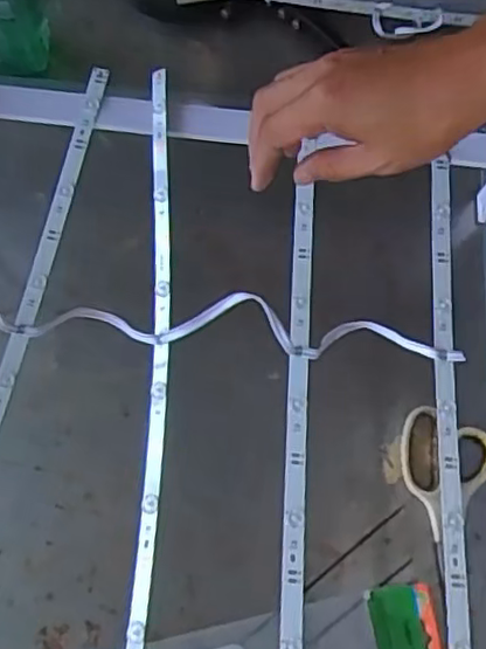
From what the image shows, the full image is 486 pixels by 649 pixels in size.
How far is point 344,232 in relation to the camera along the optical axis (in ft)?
2.381

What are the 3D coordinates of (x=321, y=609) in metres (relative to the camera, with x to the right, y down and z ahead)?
(0.060, 0.215, 0.573)

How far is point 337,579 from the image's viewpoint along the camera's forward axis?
583 millimetres

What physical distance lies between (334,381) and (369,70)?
313mm

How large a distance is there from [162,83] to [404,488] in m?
0.386

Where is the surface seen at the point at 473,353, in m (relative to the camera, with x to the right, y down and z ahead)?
(0.206, 0.025, 0.650)

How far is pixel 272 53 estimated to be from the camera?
0.722m

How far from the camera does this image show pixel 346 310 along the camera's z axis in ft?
2.465

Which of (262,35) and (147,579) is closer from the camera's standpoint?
(147,579)

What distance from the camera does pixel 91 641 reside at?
0.557 meters

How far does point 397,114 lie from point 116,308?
13.04 inches

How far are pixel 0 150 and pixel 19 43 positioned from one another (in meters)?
0.103

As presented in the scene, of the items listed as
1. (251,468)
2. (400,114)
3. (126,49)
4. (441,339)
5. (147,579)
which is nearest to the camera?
(400,114)

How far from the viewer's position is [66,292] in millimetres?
632

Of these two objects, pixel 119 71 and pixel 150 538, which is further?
pixel 119 71

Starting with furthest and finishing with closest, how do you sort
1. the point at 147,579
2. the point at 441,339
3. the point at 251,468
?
1. the point at 251,468
2. the point at 441,339
3. the point at 147,579

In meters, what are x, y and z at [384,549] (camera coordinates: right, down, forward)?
(0.112, 0.176, 0.593)

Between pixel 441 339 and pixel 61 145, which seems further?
pixel 61 145

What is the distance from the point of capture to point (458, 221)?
0.697 m

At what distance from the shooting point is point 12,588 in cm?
56.8

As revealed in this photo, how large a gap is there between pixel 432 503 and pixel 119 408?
0.265m

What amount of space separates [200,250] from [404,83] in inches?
12.13

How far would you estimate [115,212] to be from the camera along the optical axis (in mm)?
654
